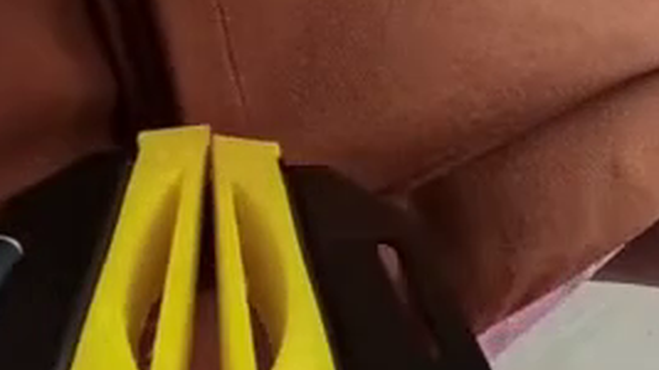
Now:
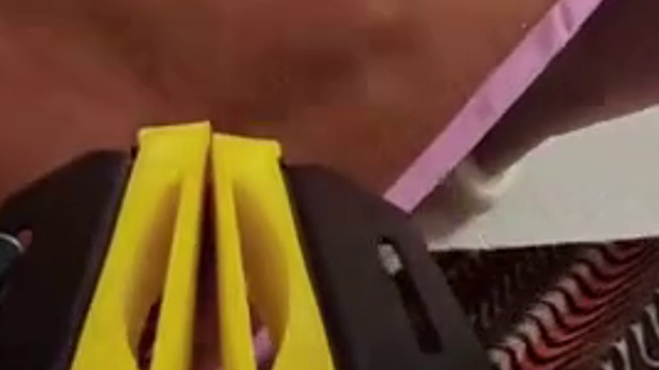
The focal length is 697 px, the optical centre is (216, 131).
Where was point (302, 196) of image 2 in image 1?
on the gripper
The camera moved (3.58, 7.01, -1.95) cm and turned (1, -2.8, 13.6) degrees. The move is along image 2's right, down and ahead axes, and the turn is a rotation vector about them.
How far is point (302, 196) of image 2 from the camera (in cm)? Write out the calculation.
Same point in image 1: it moves with the camera, so can't triangulate
Depth by eye ≈ 10.6 cm
